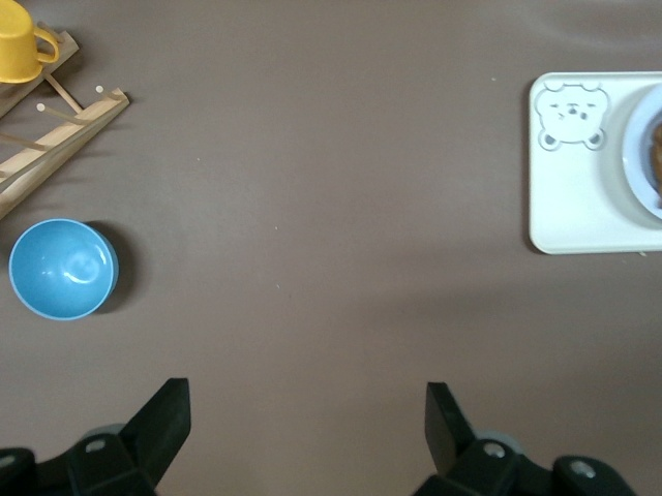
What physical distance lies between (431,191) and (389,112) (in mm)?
133

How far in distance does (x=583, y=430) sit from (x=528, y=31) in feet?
2.04

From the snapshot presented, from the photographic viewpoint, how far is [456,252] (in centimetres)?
60.6

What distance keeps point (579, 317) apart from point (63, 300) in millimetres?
770

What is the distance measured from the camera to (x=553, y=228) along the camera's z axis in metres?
0.61

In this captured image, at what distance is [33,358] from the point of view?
585 millimetres

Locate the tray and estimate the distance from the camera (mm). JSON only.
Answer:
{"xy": [579, 197], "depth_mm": 608}

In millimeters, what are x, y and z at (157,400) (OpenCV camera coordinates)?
(-58, 48, 130)

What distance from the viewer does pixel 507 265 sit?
61.0cm

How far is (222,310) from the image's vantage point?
59.4 centimetres

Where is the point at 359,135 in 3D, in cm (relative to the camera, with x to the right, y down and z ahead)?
(3.7, -17.2, 58.9)

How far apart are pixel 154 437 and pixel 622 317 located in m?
0.71

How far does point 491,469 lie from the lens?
0.318 feet

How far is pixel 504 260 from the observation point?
0.61m

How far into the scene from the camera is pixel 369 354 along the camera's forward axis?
60.8 cm

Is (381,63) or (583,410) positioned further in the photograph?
(583,410)
